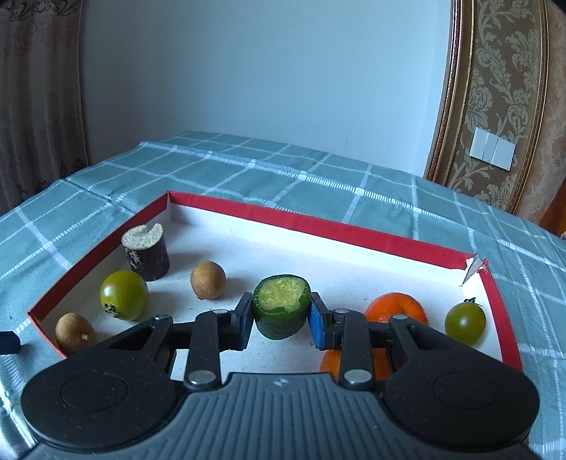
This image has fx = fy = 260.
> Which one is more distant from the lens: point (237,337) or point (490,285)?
point (490,285)
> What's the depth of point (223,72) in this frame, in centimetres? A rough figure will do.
68 cm
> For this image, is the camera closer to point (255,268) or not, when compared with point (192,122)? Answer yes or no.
yes
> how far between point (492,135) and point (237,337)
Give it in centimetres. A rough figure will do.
83 cm
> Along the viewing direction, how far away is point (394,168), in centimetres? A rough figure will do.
75 cm
